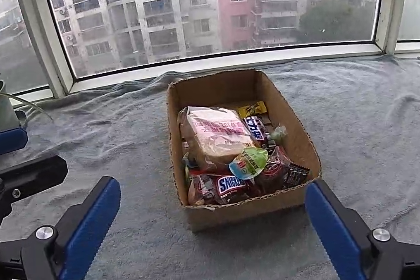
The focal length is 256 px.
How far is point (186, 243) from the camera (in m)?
0.269
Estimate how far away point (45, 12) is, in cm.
43.9
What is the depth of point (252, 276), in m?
0.229
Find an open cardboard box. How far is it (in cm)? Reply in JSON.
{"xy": [296, 119], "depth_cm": 33.3}
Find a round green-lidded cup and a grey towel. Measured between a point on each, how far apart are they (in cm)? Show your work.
Round green-lidded cup: pixel (248, 163), depth ≈ 29.5 cm
Grey towel: pixel (416, 160), depth ≈ 30.8 cm
Offset across the image ≈ 28.9 cm
Depth offset = 30.8 − 29.5 = 1.3 cm
Straight-line distance = √(offset across the image² + depth offset²) = √(28.9² + 1.3²) = 28.9 cm
